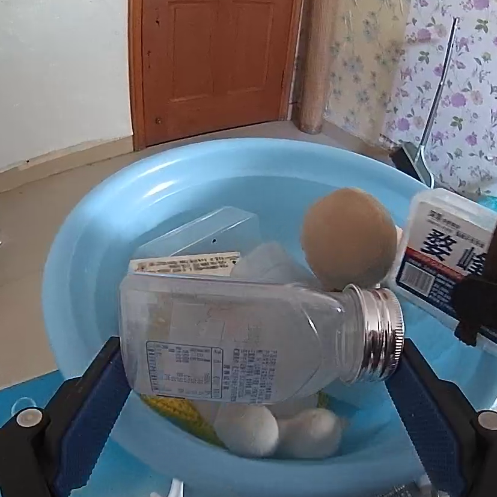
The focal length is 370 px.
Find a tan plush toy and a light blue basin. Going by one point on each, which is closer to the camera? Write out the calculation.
Tan plush toy: at (350, 240), depth ~ 14.9 cm
Light blue basin: at (270, 177), depth ~ 28.3 cm
Depths: 14.9 < 28.3
Answer: tan plush toy
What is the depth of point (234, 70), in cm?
162.3
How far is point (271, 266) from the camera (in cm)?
16.4
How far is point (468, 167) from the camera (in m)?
1.296
